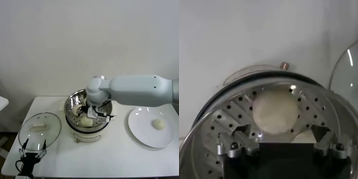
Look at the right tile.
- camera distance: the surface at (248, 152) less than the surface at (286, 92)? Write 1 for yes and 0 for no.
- 1
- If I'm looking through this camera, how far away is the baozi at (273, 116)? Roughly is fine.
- 240 mm
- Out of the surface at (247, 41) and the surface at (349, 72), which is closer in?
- the surface at (247, 41)
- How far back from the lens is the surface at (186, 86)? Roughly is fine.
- 381 mm
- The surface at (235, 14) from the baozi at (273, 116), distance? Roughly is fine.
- 255 mm
